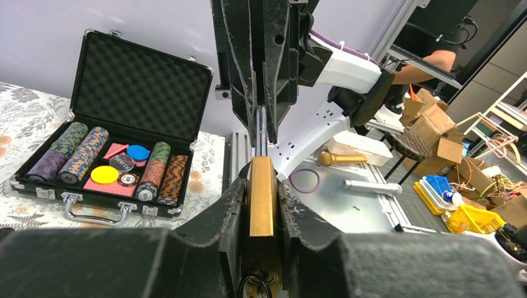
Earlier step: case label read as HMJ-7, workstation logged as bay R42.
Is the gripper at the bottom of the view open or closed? Closed on a wooden piece
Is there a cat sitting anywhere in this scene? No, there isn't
I want to know how far the spot at x=261, y=196 is from the camera. Use inches. Return JSON. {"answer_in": 4.3}
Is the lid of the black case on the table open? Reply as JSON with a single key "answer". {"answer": "yes"}
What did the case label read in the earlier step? HMJ-7
